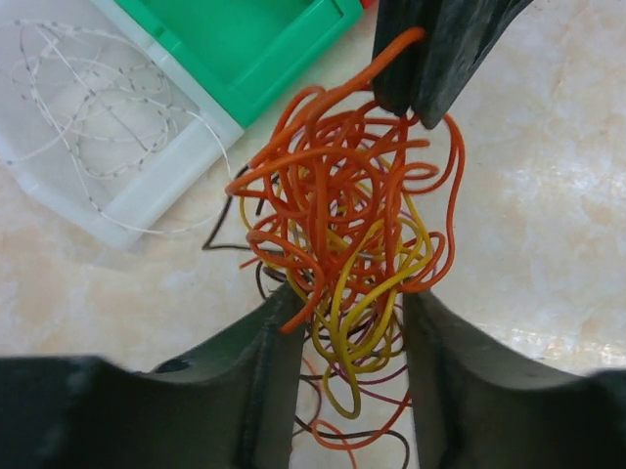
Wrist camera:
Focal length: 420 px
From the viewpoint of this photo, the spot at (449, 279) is 10.7 inches away.
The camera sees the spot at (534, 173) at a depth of 10.7 inches.
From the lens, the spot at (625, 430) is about 1.1 inches away.
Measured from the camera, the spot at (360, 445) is 10.4 inches away.
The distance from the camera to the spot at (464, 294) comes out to 10.6 inches.
